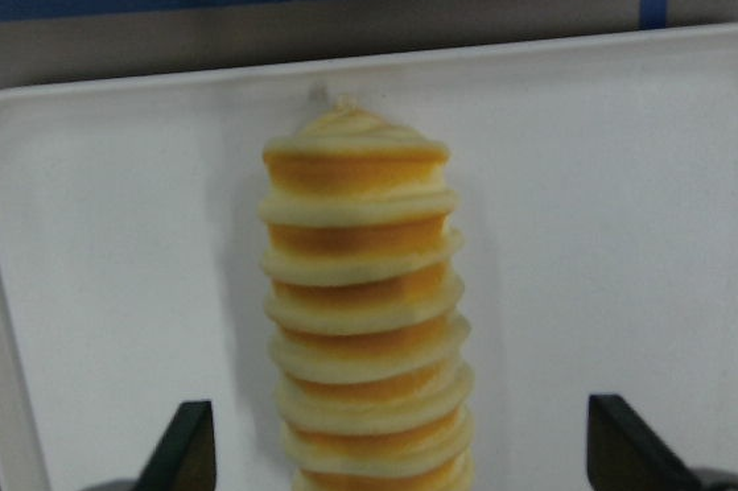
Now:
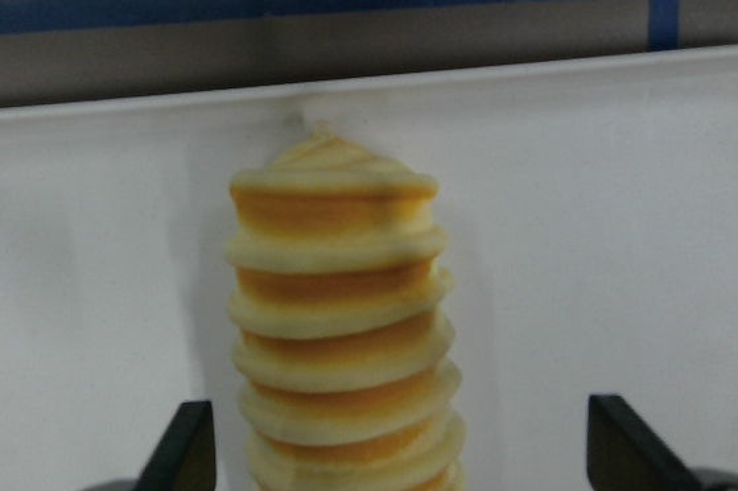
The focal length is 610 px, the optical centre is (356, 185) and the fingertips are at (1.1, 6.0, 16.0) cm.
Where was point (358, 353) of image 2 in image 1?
[379, 299]
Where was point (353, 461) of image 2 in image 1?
[373, 399]
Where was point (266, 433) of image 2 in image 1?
[294, 375]
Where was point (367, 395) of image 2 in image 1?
[387, 337]
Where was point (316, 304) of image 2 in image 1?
[340, 255]
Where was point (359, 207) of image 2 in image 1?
[380, 169]
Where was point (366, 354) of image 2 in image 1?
[386, 300]
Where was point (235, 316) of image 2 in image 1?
[267, 268]
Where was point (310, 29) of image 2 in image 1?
[334, 12]
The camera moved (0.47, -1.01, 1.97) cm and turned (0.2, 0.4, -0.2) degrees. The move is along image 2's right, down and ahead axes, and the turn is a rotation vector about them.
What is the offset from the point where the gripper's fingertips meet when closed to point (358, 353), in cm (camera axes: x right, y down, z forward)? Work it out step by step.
Same point in image 1: (379, 299)
Lens distortion: small
With the camera's turn undone = (379, 299) rotated by (-0.2, -0.4, 0.2) degrees = (374, 301)
Shift in y = 301 − 353 = -52 px
Pixels from centre = 301 − 185 = 116 px
Depth = (focal length × move down − pixels from centre × move ahead) ÷ shift = (610 × (-1.01) − 116 × 1.97) ÷ (-52) = (-616.1 − 228.52) ÷ (-52) = -844.62 ÷ (-52) = 16.2 cm
Right of the camera = (x − centre x) × depth ÷ focal length = (358 − 356) × 16.2 ÷ 610 = 0.1 cm
Down from the camera = (y − centre y) × depth ÷ focal length = (353 − 185) × 16.2 ÷ 610 = 4.5 cm
Offset = (right, down, depth) − fingertips = (0.1, 4.5, 16.2) − (1.1, 6.0, 16.0) = (-1.0, -1.5, 0.2) cm
Between the fingers? maybe
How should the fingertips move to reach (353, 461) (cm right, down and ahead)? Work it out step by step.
Same point in image 1: (373, 399)
Lens distortion: small
With the camera's turn undone = (373, 399) rotated by (-0.2, -0.4, 0.2) degrees = (368, 401)
Shift in y = 401 − 461 = -60 px
Pixels from centre = 401 − 185 = 216 px
Depth = (focal length × move down − pixels from centre × move ahead) ÷ shift = (610 × (-1.01) − 216 × 1.97) ÷ (-60) = (-616.1 − 425.52) ÷ (-60) = -1041.62 ÷ (-60) = 17.4 cm
Right of the camera = (x − centre x) × depth ÷ focal length = (353 − 356) × 17.4 ÷ 610 = -0.1 cm
Down from the camera = (y − centre y) × depth ÷ focal length = (461 − 185) × 17.4 ÷ 610 = 7.9 cm
Offset = (right, down, depth) − fingertips = (-0.1, 7.9, 17.4) − (1.1, 6.0, 16.0) = (-1.2, 1.9, 1.4) cm
Between the fingers? no
